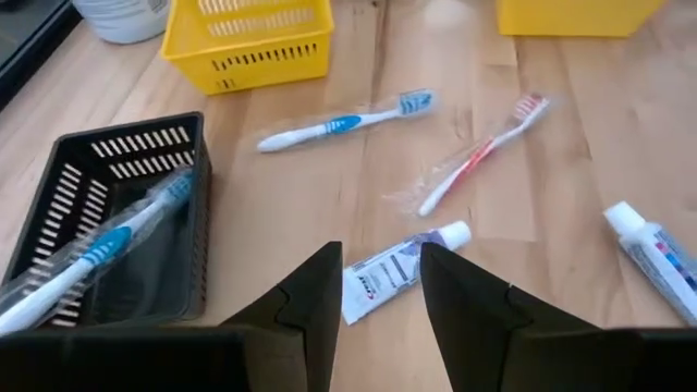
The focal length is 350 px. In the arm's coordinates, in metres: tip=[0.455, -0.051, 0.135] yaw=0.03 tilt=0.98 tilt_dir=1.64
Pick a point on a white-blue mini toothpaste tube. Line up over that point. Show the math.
White-blue mini toothpaste tube: pixel (398, 270)
Where the gripper would land: (381, 357)
Error right in the image: about 0.012 m
Error up in the image: about 0.049 m
Image right, in the arm's axes = (cos(yaw), sin(yaw)) = (cos(0.03), sin(0.03)) = (1.000, 0.030)
Image up, in the arm's axes = (-sin(yaw), cos(yaw)) = (-0.030, 1.000)
Move = error right * image right + error up * image up = 0.012 * (1.000, 0.030) + 0.049 * (-0.030, 1.000) = (0.011, 0.049) m
New position = tip + move = (0.455, -0.051) + (0.011, 0.049) = (0.466, -0.002) m
Length of the move = sqrt(0.011^2 + 0.049^2) = 0.050 m
Lined up before the move (within 0.02 m)? 0.050 >= 0.02, so no
